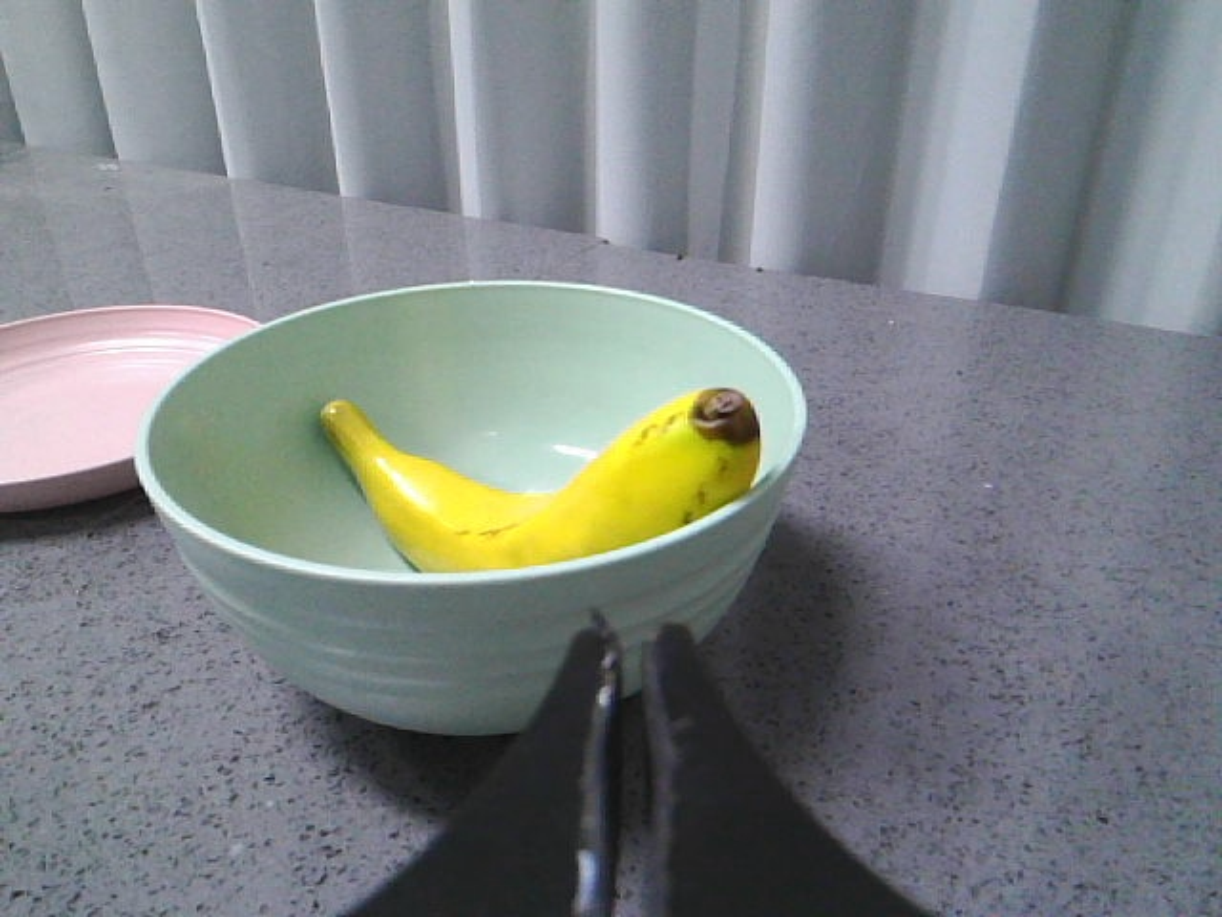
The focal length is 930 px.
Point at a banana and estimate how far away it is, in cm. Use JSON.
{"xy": [684, 459], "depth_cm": 22.7}
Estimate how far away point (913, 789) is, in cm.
27.2
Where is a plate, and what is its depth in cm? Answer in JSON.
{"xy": [83, 373], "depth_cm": 50.2}
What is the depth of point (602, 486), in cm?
24.9
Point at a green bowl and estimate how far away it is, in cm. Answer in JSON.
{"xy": [506, 381], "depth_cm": 37.5}
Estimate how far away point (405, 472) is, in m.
0.325
